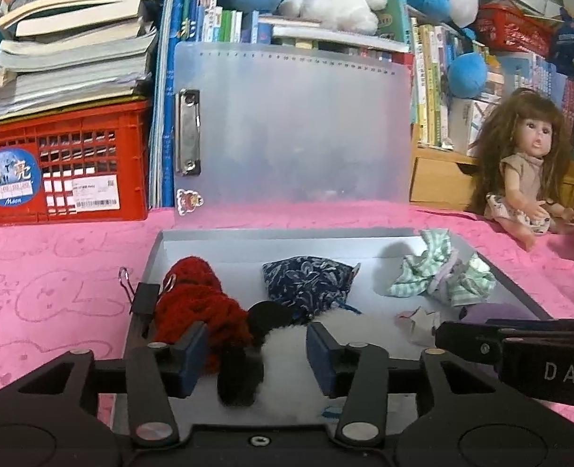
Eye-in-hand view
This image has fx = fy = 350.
Input: Estimate depth: the red crate near 26,169.
A) 34.6 cm
B) 75.3 cm
C) 15.9 cm
D) 7.3 cm
Output: A
Input: Of the green striped cloth near 445,270 and the translucent clipboard near 299,126, is the latter farther from the camera?
A) Yes
B) No
Output: A
Input: Which sits closer to the camera, the black-and-white fluffy toy near 285,362 or the binder clip near 139,296, in this frame?
A) the black-and-white fluffy toy
B) the binder clip
Output: A
Input: How far apart are the green striped cloth near 445,270 and the red crate near 26,169 in real space, point to point?
A) 25.6 cm
B) 47.4 cm
Output: B
Input: Tell me how far into the scene the dark blue floral pouch near 308,280 sits, measured from the camera.
A) 52.8 cm
B) 108.7 cm
C) 25.6 cm
Output: C
